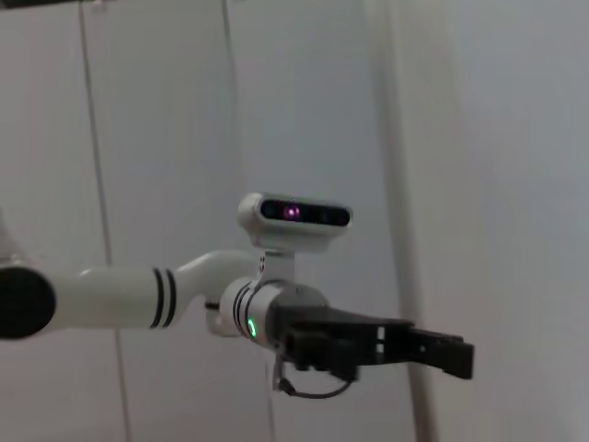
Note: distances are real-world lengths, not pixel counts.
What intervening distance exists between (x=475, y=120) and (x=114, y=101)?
992mm

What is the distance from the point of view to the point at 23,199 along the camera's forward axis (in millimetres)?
1516

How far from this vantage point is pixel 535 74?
2.581 feet

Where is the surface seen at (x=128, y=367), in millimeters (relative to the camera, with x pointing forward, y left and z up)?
(1518, 466, -390)

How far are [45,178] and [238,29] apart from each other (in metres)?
0.66

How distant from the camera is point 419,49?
120.2 cm

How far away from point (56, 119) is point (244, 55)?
0.53m

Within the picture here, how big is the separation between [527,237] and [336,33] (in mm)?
855

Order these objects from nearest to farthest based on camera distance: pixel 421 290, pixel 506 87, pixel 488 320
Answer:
pixel 506 87, pixel 488 320, pixel 421 290

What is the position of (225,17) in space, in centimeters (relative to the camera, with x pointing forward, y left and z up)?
(152.0, 20.5, 56.0)

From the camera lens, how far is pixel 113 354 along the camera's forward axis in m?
1.51

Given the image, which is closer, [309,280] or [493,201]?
[493,201]

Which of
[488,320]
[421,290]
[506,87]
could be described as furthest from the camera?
[421,290]

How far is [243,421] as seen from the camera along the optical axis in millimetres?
1540

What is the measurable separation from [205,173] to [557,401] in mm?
1033

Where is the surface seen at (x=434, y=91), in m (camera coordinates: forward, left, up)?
(1.142, -0.274, 0.270)

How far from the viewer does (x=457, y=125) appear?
1.05m

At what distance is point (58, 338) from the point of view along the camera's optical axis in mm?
1502

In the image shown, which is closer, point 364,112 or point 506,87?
point 506,87

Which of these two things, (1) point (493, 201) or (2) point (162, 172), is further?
(2) point (162, 172)

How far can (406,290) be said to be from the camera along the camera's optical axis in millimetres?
1467

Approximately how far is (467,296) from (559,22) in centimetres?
55.1

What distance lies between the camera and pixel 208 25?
4.978ft
